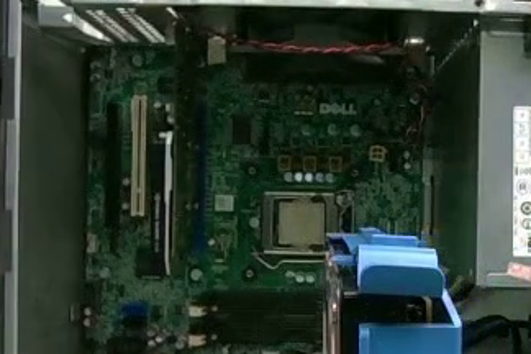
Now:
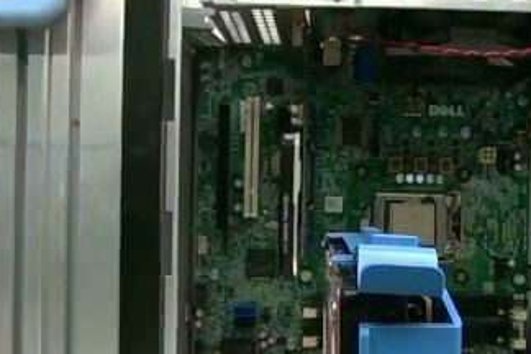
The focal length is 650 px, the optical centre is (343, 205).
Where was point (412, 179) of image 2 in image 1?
[301, 178]
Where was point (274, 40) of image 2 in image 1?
[159, 38]
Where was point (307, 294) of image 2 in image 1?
[197, 292]
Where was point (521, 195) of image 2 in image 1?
[414, 194]
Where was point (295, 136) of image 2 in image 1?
[168, 135]
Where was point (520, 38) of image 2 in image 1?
[369, 34]
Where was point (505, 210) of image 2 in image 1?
[397, 209]
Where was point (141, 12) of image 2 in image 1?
out of view
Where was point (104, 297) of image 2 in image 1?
hidden
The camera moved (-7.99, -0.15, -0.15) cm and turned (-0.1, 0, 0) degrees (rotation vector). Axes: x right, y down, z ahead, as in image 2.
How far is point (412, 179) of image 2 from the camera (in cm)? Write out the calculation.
Same point in image 1: (301, 178)
Lens distortion: small
Without the rotation = (301, 178) rotated by (0.1, 0, 0) degrees = (301, 177)
Shift in x = 301 - 412 = -111 px
Pixels from centre = 301 - 343 = -42 px
Depth = (focal length * move right - pixels from centre * move ahead) / shift = (650 * (-7.99) - (-42) * (-0.15)) / (-111) = (-5193.5 - 6.3) / (-111) = -5199.8 / (-111) = 46.8 cm
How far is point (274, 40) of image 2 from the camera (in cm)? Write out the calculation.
Same point in image 1: (159, 38)
Lens distortion: small
Without the rotation = (159, 38) rotated by (0.1, 0, 0) degrees = (159, 37)
Shift in x = 159 - 274 = -115 px
Pixels from centre = 159 - 343 = -184 px
Depth = (focal length * move right - pixels from centre * move ahead) / shift = (650 * (-7.99) - (-184) * (-0.15)) / (-115) = (-5193.5 - 27.6) / (-115) = -5221.1 / (-115) = 45.4 cm
